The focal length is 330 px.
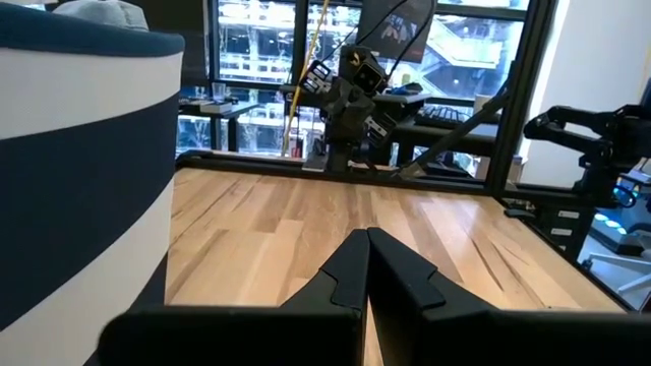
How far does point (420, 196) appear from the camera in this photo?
77.3 cm

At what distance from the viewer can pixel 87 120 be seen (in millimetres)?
133

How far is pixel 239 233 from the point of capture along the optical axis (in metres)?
0.534

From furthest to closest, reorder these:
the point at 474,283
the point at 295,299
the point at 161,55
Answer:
the point at 474,283 → the point at 161,55 → the point at 295,299

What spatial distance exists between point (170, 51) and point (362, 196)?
1.890 ft

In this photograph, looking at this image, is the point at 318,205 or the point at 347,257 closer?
the point at 347,257

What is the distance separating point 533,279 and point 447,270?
5.04 inches

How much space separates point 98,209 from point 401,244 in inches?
5.62

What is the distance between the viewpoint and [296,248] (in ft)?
1.651

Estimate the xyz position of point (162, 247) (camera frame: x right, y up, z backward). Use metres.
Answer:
(-0.134, -0.049, -0.264)

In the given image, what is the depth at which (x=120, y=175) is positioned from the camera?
166 mm

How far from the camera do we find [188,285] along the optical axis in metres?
0.400

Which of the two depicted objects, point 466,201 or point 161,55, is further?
point 466,201

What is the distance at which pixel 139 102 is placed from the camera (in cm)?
17.1

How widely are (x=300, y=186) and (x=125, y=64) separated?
0.630m

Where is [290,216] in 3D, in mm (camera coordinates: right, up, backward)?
(-70, -55, -615)

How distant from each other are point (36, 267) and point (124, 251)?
2.72 inches

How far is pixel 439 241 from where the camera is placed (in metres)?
0.564

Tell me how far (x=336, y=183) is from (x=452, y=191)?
29.1 cm

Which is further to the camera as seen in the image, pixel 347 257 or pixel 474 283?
pixel 474 283

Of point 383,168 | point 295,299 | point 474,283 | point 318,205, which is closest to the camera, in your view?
point 295,299

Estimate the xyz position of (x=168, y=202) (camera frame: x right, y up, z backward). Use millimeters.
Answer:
(-130, -13, -267)

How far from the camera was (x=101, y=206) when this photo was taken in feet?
0.510
